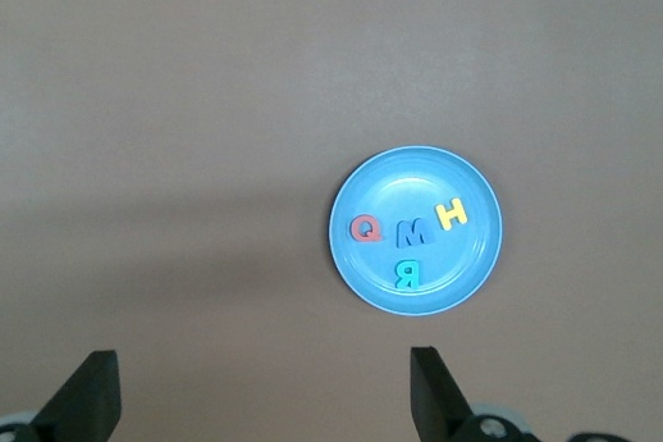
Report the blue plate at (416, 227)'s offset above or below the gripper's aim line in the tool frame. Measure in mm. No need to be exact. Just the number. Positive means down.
49
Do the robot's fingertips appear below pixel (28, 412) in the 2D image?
no
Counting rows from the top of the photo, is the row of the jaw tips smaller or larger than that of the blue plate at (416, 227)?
larger
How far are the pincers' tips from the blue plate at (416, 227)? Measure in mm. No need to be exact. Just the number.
441
